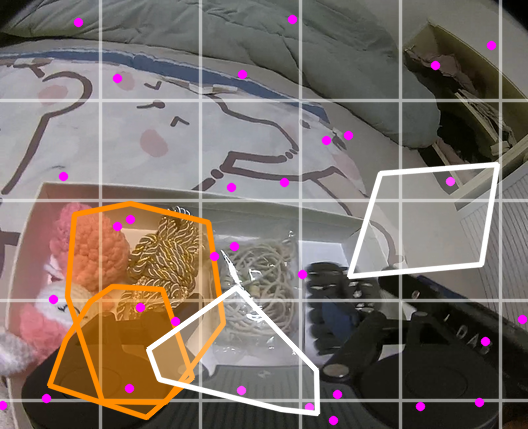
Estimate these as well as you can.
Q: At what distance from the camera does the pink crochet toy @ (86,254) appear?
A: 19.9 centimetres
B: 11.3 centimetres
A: B: 11.3 centimetres
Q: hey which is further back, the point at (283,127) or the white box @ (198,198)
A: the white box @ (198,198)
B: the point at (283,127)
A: B: the point at (283,127)
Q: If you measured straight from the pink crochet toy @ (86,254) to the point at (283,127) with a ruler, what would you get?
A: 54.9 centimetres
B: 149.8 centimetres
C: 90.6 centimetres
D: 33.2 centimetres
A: D: 33.2 centimetres
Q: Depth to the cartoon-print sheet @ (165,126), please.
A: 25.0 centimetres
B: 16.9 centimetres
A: A: 25.0 centimetres
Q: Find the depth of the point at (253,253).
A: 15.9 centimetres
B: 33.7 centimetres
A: A: 15.9 centimetres
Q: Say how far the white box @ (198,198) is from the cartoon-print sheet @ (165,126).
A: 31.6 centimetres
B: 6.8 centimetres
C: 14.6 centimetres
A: C: 14.6 centimetres
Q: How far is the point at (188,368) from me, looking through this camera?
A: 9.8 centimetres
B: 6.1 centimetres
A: B: 6.1 centimetres
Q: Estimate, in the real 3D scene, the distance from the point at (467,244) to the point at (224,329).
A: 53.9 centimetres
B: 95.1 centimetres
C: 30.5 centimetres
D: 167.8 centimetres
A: B: 95.1 centimetres
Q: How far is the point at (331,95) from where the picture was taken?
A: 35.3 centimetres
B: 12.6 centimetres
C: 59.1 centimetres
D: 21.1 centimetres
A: C: 59.1 centimetres
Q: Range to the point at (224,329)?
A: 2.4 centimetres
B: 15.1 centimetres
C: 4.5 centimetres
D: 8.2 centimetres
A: B: 15.1 centimetres
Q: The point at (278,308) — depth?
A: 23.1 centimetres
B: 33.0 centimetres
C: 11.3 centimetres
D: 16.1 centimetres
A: D: 16.1 centimetres
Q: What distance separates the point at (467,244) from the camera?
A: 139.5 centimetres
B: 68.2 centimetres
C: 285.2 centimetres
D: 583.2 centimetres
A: B: 68.2 centimetres
